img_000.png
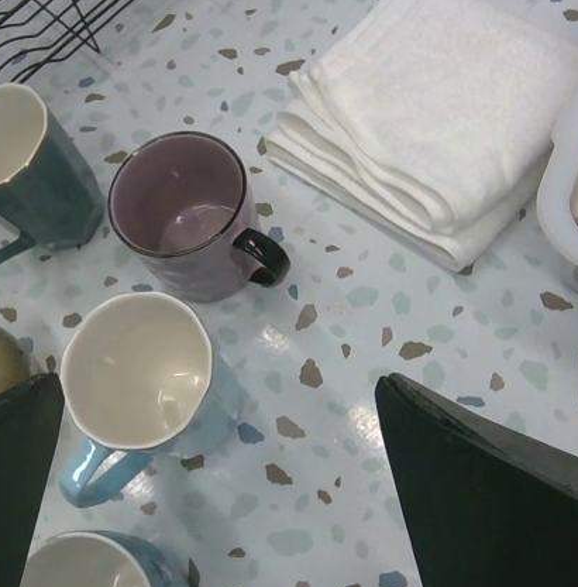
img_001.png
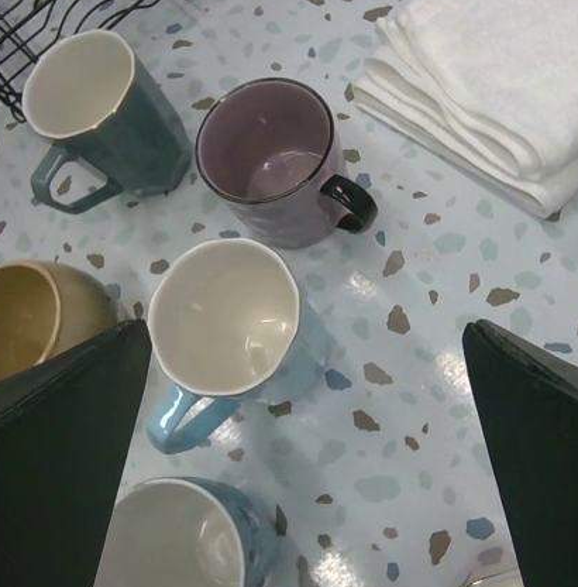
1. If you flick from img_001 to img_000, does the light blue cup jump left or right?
left
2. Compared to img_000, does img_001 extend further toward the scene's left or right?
left
